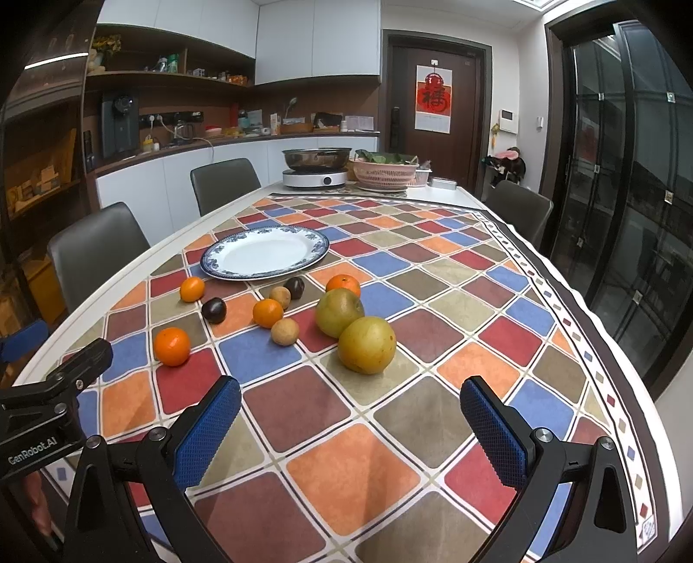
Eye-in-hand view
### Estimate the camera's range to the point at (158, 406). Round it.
18 cm

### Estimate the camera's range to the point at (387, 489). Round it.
14 cm

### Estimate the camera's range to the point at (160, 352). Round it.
20 cm

